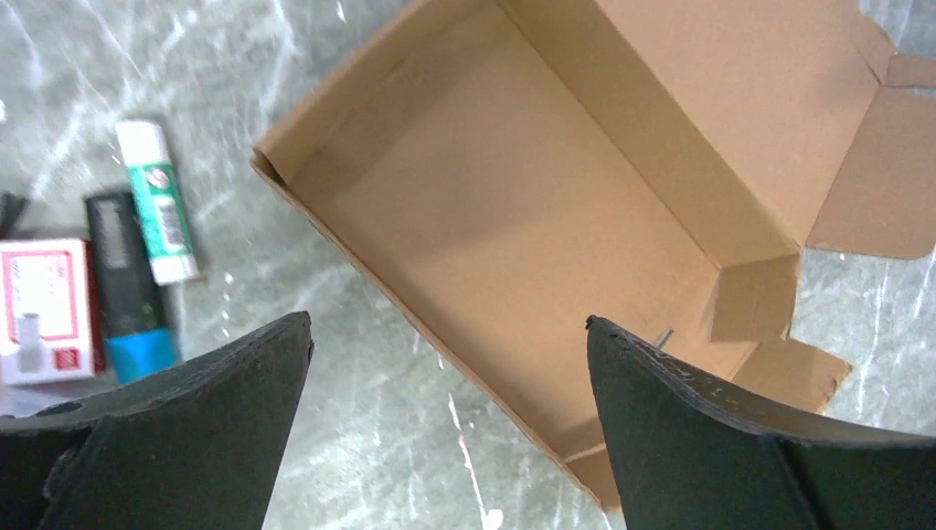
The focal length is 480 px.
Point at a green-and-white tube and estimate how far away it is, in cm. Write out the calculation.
Location: (141, 138)
Edge pixels: (136, 120), (179, 282)
Size in the image = √((179 − 136)² + (282 − 120)²) = 168 px
Physical size ≈ 8.3 cm
Depth = focal length × physical size / size in the image = 480 × 8.3 / 168 = 23.7 cm
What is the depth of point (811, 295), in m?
0.376
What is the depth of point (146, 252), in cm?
24.1
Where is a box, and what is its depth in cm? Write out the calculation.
Location: (50, 339)
Edge pixels: (47, 240), (52, 381)
Size in the image = √((52 − 47)² + (381 − 240)²) = 141 px
Physical size ≈ 6.8 cm
Depth = focal length × physical size / size in the image = 480 × 6.8 / 141 = 23.1 cm
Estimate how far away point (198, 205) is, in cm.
25.8
